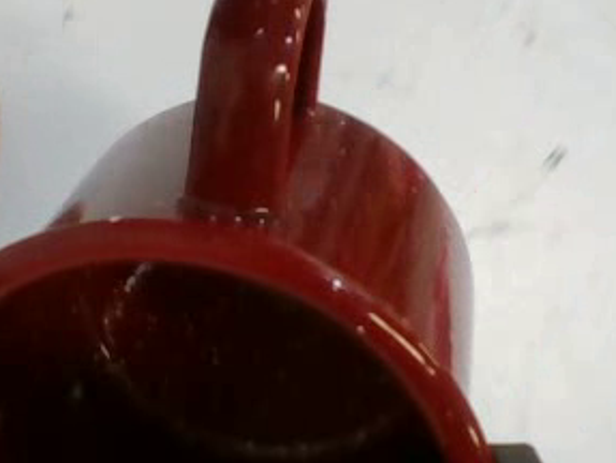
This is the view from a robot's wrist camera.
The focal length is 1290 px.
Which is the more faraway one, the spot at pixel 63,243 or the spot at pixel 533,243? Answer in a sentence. The spot at pixel 533,243 is more distant.
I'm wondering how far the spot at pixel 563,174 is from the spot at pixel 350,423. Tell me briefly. 19.8 centimeters
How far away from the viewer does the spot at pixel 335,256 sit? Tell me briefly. Estimated at 17.0 centimeters.
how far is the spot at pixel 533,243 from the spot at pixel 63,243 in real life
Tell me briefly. roughly 25.8 centimeters
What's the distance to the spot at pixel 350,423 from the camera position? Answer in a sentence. That's 24.6 centimeters.
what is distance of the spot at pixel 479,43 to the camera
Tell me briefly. 44.0 centimeters, roughly.
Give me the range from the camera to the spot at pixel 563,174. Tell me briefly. 42.2 centimeters from the camera.
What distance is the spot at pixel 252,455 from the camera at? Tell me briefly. Estimated at 24.7 centimeters.
